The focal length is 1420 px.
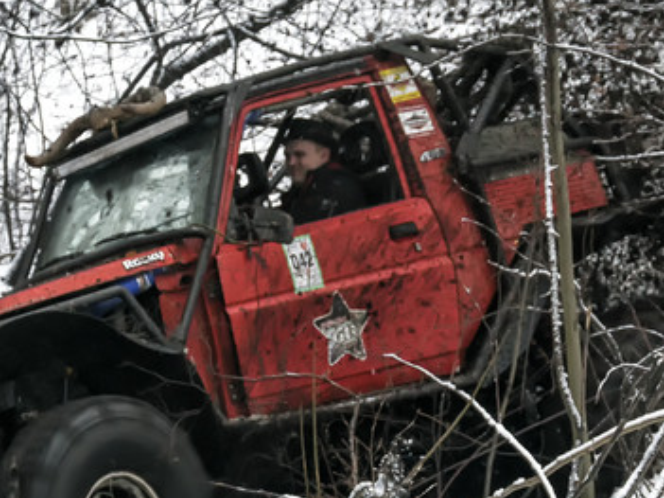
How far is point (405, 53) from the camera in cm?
619

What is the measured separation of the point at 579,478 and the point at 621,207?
2.22m

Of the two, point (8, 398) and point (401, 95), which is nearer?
point (8, 398)

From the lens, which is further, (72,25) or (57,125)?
(57,125)

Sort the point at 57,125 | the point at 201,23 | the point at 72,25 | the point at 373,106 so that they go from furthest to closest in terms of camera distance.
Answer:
the point at 57,125 → the point at 201,23 → the point at 72,25 → the point at 373,106

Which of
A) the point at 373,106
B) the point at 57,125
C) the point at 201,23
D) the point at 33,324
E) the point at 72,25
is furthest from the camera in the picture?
the point at 57,125

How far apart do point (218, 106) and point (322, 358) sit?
1131 mm

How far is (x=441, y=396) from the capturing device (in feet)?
18.2

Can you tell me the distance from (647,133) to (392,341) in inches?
66.2

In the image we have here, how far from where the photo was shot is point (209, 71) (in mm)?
10799

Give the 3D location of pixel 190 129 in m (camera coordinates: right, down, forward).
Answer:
(-0.59, -0.50, 6.04)

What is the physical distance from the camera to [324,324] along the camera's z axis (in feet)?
19.1

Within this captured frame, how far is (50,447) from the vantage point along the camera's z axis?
190 inches

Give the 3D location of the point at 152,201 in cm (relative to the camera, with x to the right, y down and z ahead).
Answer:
(-74, -19, 595)

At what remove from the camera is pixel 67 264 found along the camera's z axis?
5.93 metres

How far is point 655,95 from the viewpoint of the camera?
6888 millimetres

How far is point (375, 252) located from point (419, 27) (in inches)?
153

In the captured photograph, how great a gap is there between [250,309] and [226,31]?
13.5ft

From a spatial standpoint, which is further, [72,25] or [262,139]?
[72,25]

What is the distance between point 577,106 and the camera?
703cm

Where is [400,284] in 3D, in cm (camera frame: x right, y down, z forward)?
(28, 15, 593)

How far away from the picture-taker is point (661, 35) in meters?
6.94

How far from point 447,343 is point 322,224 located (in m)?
0.75
